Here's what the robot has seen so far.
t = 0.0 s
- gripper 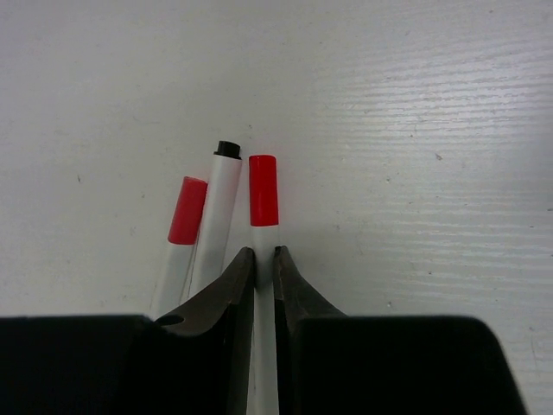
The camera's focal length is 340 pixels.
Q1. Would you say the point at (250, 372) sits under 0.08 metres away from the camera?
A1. no

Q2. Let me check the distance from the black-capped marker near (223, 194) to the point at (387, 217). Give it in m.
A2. 0.071 metres

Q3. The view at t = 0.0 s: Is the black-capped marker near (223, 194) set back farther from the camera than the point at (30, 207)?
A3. no

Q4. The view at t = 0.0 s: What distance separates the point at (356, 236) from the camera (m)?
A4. 0.145 metres

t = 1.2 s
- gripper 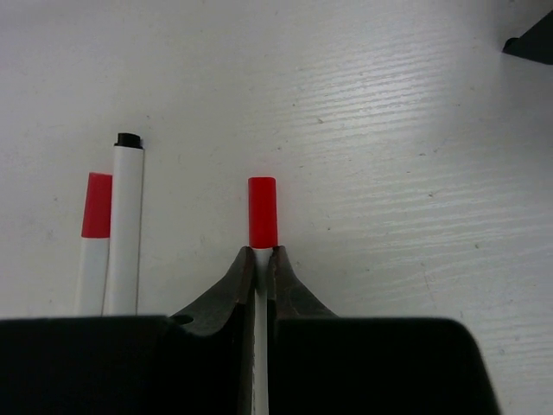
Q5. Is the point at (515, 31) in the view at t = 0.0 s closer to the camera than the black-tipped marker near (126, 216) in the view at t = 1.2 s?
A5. yes

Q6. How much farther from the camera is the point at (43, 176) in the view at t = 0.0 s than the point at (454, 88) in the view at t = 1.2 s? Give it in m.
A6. 0.041 metres

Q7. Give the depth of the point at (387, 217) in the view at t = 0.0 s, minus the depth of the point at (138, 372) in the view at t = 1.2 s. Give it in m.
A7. 0.111 metres

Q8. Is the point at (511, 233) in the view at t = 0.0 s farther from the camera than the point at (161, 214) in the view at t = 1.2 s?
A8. no

